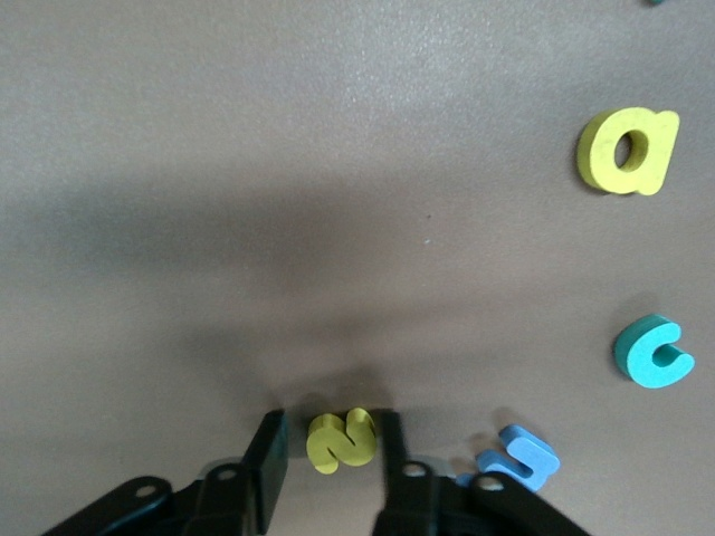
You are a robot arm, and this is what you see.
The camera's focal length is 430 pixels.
Q: what depth is the point at (352, 482) at
A: 164 millimetres
Q: In this picture, how far from the camera is the point at (488, 323)?
A: 147 millimetres
Q: Give the depth of the point at (318, 309) relative to the camera.
A: 142 millimetres
Q: Which is nearer to us in this shot, the point at (50, 289) or the point at (56, 485)?
A: The point at (50, 289)
Q: how far between the point at (56, 485) and the point at (488, 323)
A: 166 millimetres
Q: The point at (516, 390): more than 300 millimetres from the lens or not?
A: No
